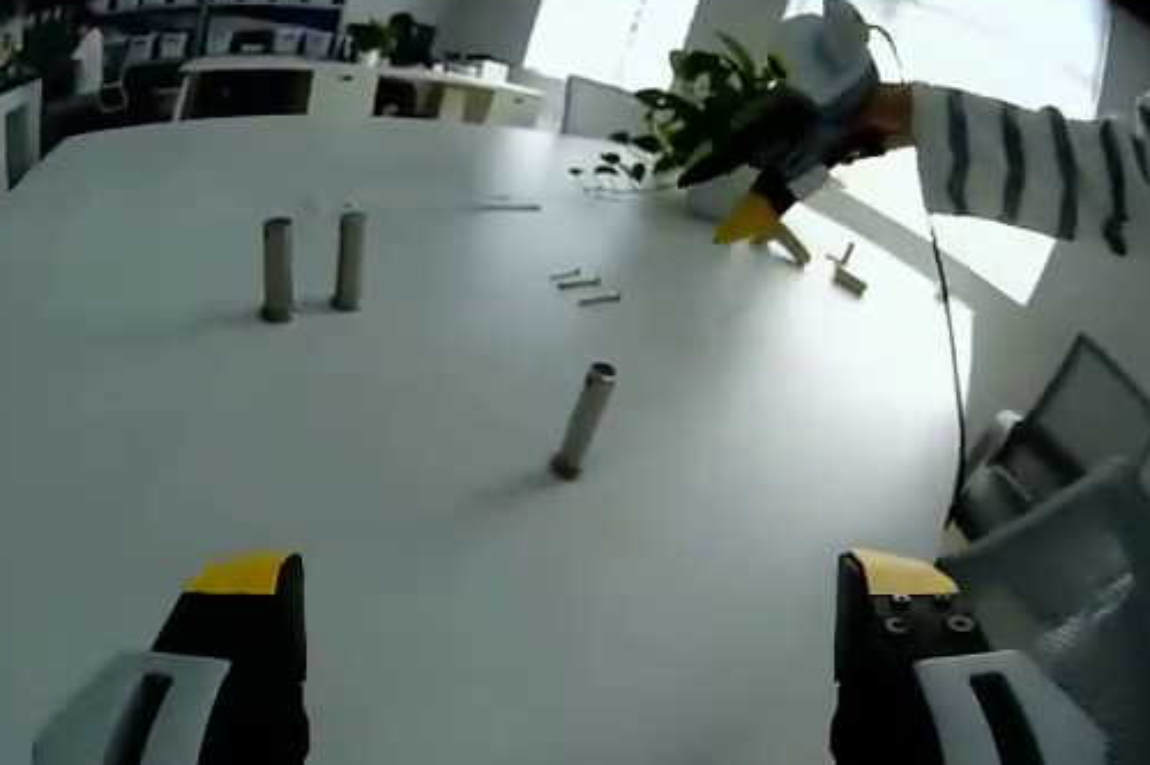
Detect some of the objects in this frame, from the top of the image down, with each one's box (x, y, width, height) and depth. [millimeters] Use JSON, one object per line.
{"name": "white storage bin", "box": [274, 28, 28, 27], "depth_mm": 3340}
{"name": "white storage bin", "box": [304, 30, 30, 30], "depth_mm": 3550}
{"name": "green potted plant", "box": [595, 35, 189, 184], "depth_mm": 783}
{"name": "metal cylinder", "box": [332, 212, 32, 99], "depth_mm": 280}
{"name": "metal cylinder", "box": [260, 217, 35, 106], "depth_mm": 250}
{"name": "metal cylinder", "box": [551, 362, 64, 117], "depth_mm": 225}

